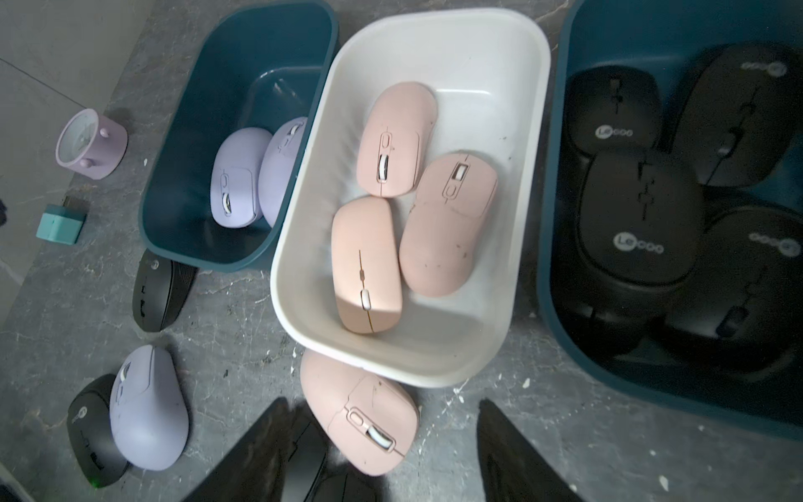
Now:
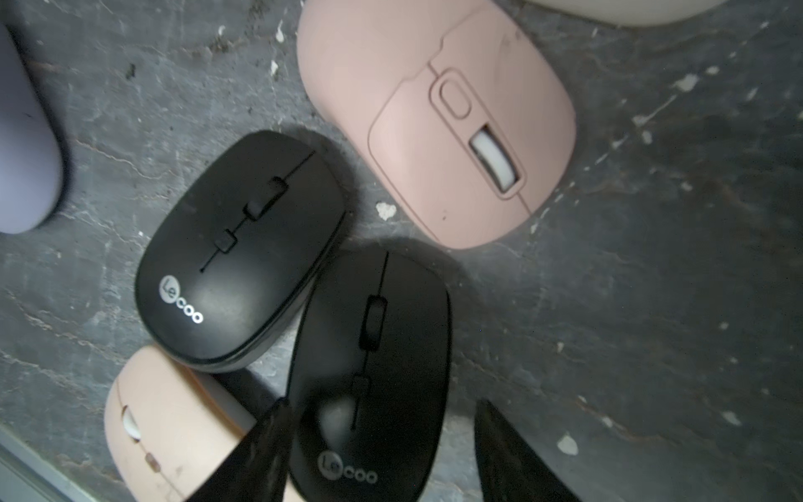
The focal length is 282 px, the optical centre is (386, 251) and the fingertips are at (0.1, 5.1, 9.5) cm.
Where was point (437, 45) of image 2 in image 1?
[347, 399]
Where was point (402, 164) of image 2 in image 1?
[341, 442]
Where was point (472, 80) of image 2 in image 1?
[362, 409]
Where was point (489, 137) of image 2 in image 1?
[374, 428]
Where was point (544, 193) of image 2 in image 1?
[408, 445]
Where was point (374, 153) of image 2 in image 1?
[331, 436]
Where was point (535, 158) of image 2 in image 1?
[398, 432]
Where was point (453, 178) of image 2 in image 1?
[363, 448]
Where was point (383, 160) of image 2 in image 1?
[334, 441]
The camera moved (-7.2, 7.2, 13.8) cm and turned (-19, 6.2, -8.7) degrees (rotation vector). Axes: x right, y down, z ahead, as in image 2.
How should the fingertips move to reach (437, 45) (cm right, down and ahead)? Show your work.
In image 1: (347, 399)
Lens distortion: small, but non-square pixels can throw off triangulation
Estimated depth ≈ 7.8 cm
Right of the camera ≈ 1.4 cm
Down from the camera ≈ -5.3 cm
From the fingertips = (right, down, depth) - fingertips = (1.4, -5.3, 7.8) - (0.1, 5.1, 9.5) = (1.3, -10.4, -1.7) cm
Would closing now pinch that exact spot? no
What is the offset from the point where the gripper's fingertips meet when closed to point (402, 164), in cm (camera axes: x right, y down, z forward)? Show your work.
In image 1: (341, 442)
Lens distortion: small, but non-square pixels can throw off triangulation
Estimated depth ≈ 8.2 cm
Right of the camera = (x - centre x) × depth / focal length = (402 - 386) × 8.2 / 282 = 0.5 cm
Down from the camera = (y - centre y) × depth / focal length = (164 - 251) × 8.2 / 282 = -2.5 cm
From the fingertips = (right, down, depth) - fingertips = (0.5, -2.5, 8.2) - (0.1, 5.1, 9.5) = (0.4, -7.6, -1.3) cm
Would closing now pinch that exact spot? no
